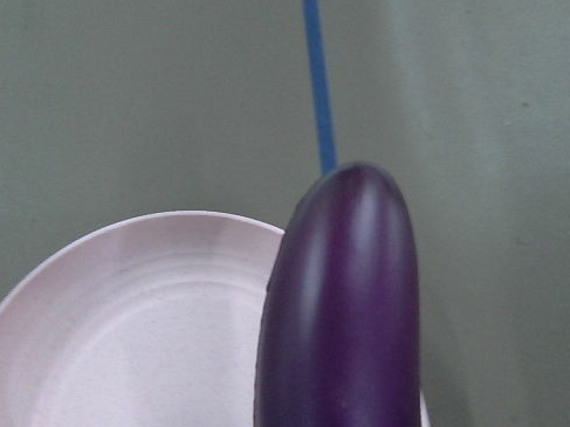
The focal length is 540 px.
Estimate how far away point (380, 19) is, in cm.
34.0
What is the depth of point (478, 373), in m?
0.274
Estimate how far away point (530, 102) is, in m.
0.318
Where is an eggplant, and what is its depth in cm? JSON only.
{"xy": [344, 345], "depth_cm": 12.8}
